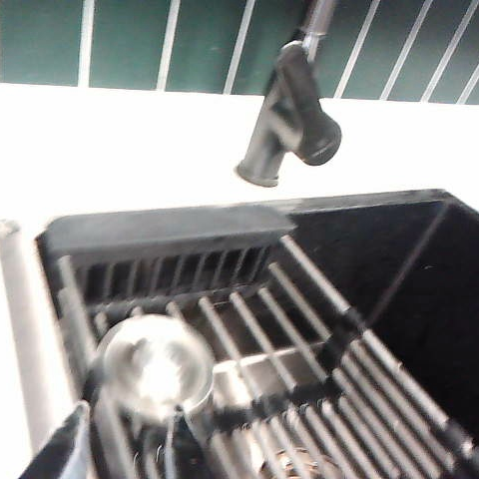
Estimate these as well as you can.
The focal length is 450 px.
<question>Relative to where the hand is now, is the slatted rack seen at (264, 339) left or right?
A. right B. left</question>
<answer>A</answer>
<question>How far should I advance the hand so its fingertips are level with the slatted rack seen at (264, 339)?
A. 127 mm B. 227 mm</question>
<answer>B</answer>
